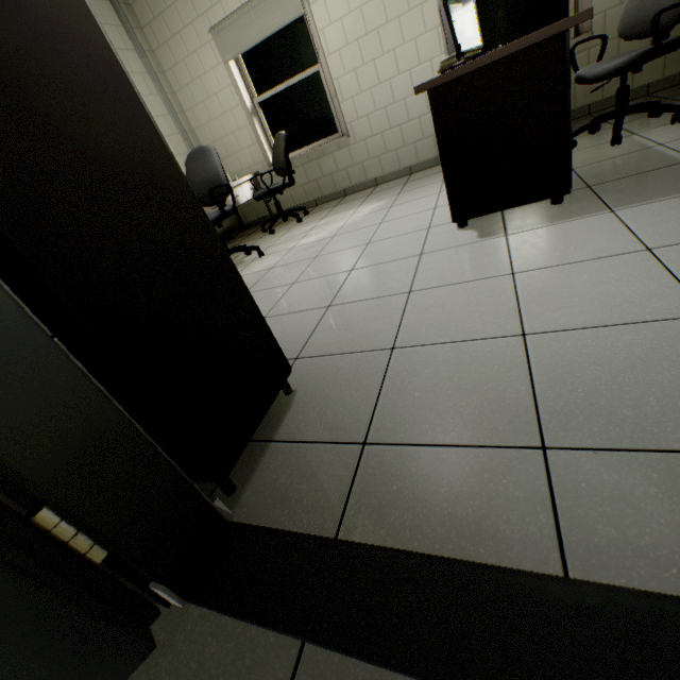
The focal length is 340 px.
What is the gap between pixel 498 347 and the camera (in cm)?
124

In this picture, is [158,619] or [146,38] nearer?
[158,619]

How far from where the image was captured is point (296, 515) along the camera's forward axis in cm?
97

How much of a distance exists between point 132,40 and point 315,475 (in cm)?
606

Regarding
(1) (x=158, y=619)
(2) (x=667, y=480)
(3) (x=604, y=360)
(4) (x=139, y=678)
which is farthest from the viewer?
(3) (x=604, y=360)

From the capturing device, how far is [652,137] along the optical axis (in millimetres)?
2461

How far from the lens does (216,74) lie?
4.68 meters

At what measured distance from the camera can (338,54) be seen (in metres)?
4.14

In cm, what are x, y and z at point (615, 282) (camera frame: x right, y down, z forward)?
(106, -22, 130)

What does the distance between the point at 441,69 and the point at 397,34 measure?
2.45 metres

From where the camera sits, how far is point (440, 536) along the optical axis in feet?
2.59

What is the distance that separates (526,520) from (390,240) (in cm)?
225

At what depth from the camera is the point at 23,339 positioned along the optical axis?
64 cm

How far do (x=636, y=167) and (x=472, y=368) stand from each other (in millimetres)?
2042

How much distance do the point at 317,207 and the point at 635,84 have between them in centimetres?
386

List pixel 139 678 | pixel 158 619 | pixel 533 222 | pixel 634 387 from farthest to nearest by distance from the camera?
pixel 533 222 → pixel 634 387 → pixel 158 619 → pixel 139 678

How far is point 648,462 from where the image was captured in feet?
2.50

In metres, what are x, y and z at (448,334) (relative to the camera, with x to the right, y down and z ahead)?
(0.45, -0.02, 1.41)

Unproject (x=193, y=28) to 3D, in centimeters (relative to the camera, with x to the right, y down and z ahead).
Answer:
(-190, -406, 443)

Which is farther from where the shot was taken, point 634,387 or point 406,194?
point 406,194

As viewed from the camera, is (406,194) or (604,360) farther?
(406,194)

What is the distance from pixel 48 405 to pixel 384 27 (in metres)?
5.00

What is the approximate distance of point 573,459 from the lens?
2.71 feet
